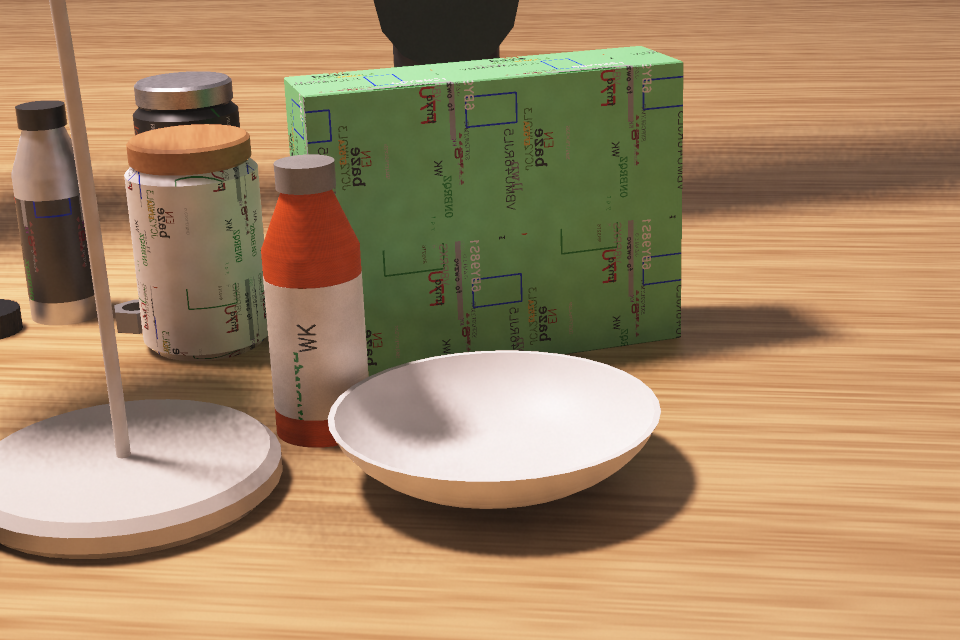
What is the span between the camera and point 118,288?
103.1 centimetres

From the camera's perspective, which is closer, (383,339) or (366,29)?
(383,339)

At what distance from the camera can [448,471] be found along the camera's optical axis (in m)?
0.728

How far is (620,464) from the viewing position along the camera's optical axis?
678 millimetres

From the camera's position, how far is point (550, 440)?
0.758 m

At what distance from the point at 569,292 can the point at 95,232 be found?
11.52 inches

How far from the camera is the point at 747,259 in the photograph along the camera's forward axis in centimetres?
104.3

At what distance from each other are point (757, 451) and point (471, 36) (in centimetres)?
41.8

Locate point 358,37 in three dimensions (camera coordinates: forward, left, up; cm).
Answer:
(203.8, 16.4, 38.2)

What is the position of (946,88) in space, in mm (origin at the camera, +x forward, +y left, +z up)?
(1575, -488, 242)

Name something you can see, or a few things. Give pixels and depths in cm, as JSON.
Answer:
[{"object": "box", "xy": [507, 199], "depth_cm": 84.0}, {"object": "jar", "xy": [197, 241], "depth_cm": 86.2}]

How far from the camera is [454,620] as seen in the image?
23.82 inches

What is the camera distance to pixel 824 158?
130.8cm

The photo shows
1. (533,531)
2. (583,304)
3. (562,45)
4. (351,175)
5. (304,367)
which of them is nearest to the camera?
(533,531)

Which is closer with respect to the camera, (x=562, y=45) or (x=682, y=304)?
(x=682, y=304)

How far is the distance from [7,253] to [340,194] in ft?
1.364

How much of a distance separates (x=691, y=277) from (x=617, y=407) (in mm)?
276

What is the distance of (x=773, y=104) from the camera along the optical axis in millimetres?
1529
